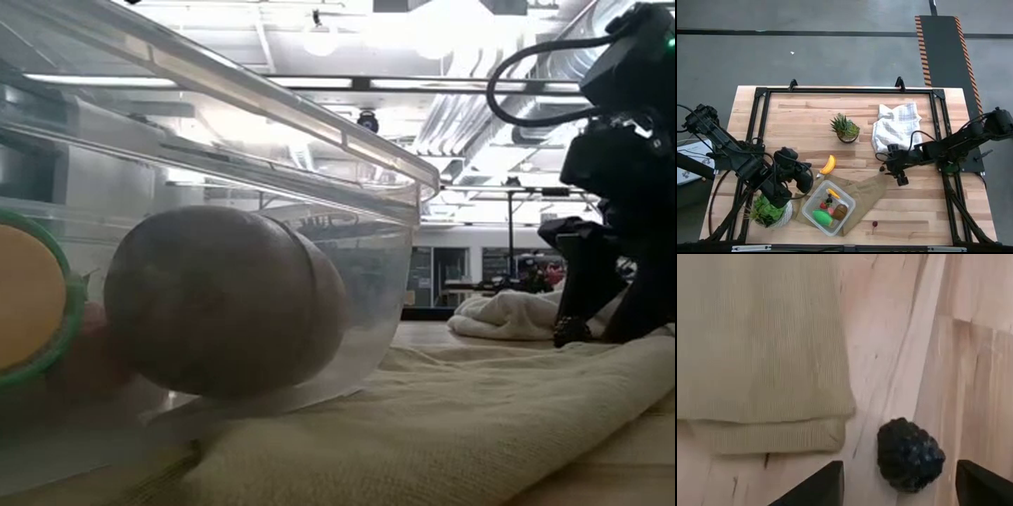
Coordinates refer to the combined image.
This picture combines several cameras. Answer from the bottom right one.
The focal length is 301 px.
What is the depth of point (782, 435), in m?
0.111
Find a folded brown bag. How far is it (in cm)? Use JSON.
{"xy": [713, 338], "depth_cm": 11.8}
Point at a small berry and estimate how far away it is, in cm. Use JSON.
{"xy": [911, 455], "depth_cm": 10.1}
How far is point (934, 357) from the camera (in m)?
0.135
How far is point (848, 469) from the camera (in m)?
0.116
